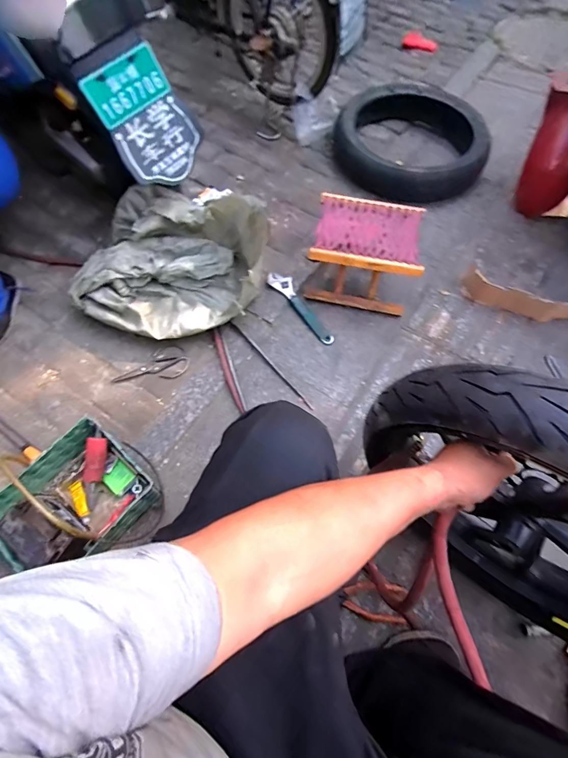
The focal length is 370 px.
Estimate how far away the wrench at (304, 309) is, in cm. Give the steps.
Opposite edges: (270, 273), (334, 342)
Physical size across the view: about 27.3 cm
Apparent size = sqrt((334 - 270)^2 + (342 - 273)^2) = 94 px
Distance = focal length * physical size / apparent size = 370 * 27.3 / 94 = 107.5 cm
